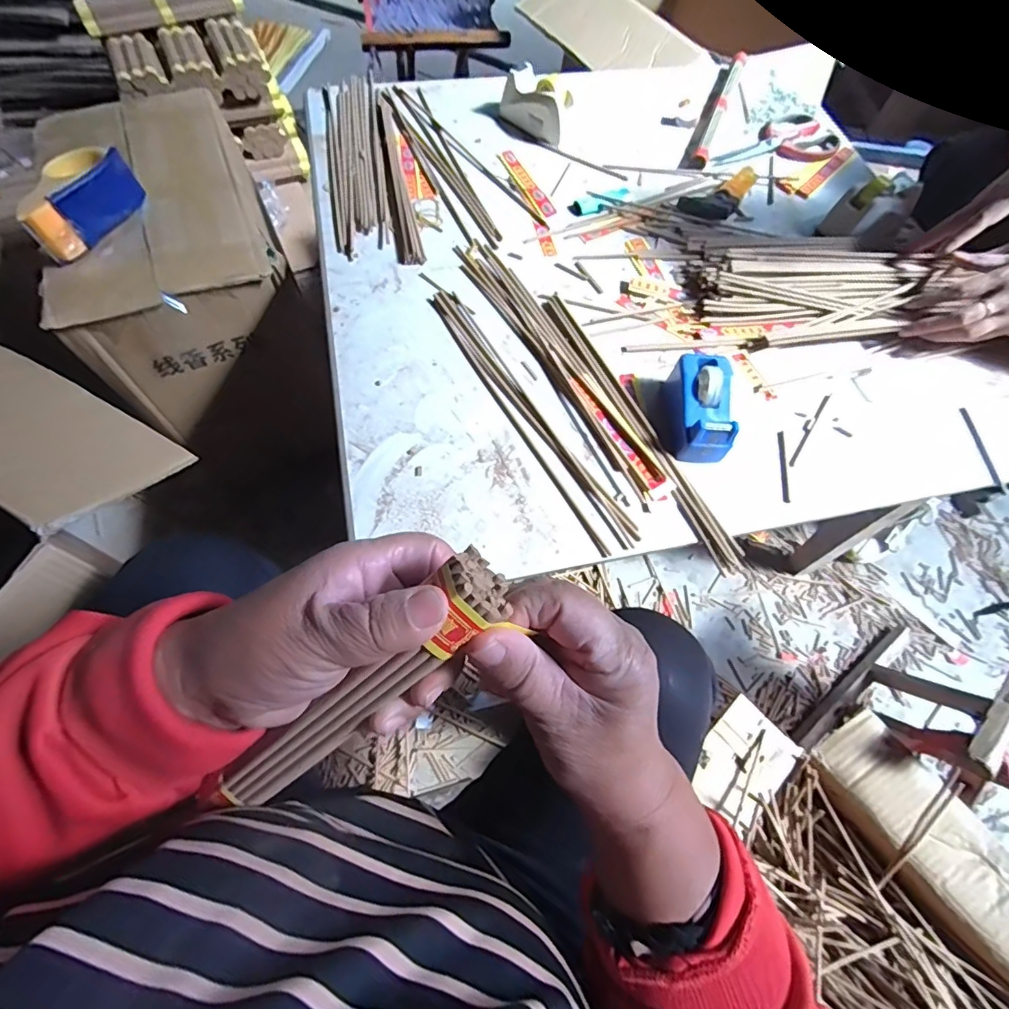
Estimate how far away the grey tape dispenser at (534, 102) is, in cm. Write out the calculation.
Edges: (530, 66), (530, 137)
True span ≈ 10.0 cm
Apparent span = 137 - 66 = 71 px
Focal length ≈ 520 px
Depth = focal length * true span / apparent span = 520 * 10.0 / 71 = 73.2 cm
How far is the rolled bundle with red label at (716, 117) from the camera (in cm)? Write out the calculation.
Edges: (740, 54), (697, 167)
True span ≈ 18.4 cm
Apparent span = sqrt((740 - 697)^2 + (167 - 54)^2) = 121 px
Depth = focal length * true span / apparent span = 520 * 18.4 / 121 = 79.1 cm
